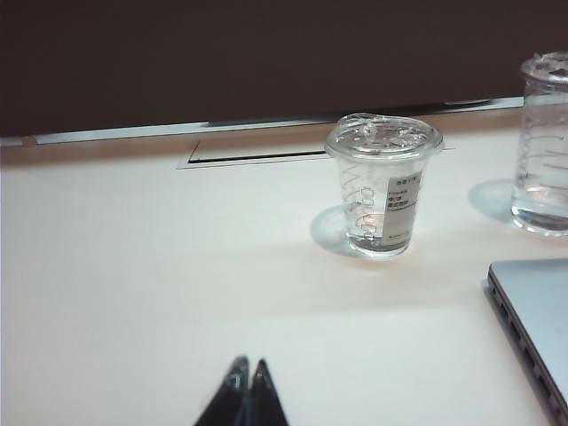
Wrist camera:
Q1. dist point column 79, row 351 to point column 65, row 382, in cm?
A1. I'd say 2.7 cm.

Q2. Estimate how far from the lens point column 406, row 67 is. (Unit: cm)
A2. About 64.0 cm.

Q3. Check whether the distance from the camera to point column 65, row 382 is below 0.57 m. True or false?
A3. true

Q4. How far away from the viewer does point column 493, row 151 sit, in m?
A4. That's 0.560 m.

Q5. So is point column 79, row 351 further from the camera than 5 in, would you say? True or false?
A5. true

